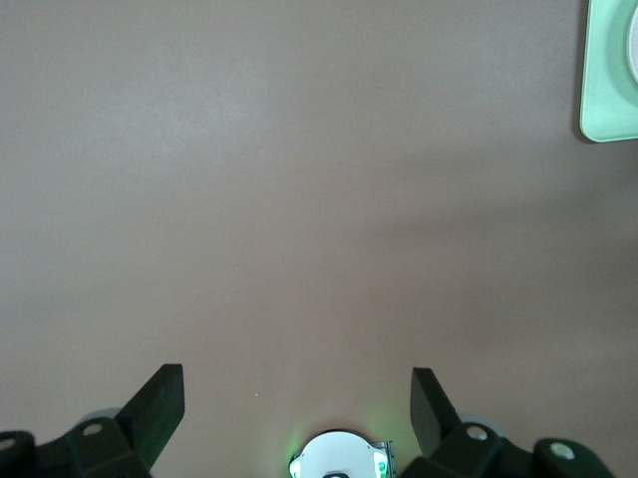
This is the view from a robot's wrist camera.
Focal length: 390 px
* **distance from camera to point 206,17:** 53.9 centimeters
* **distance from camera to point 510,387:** 69.7 centimeters
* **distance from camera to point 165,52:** 55.2 centimeters
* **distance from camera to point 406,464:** 74.7 centimeters
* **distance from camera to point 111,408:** 71.5 centimeters
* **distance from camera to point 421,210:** 61.2 centimeters
